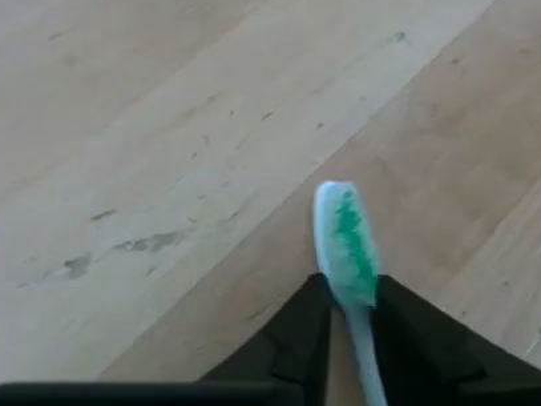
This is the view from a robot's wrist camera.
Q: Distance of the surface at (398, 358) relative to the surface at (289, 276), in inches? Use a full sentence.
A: The actual distance between the surface at (289, 276) and the surface at (398, 358) is close to 1.2 in.
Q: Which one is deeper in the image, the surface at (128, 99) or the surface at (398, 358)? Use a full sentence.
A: In this photo, of the surface at (398, 358) and the surface at (128, 99), the more distant one is the surface at (128, 99).
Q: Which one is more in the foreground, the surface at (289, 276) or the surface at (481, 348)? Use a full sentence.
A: Checking the surface at (289, 276) against the surface at (481, 348), the one with less depth is the surface at (481, 348).
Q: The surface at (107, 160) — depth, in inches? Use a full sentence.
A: The z-distance from the camera to the surface at (107, 160) is 4.0 in.
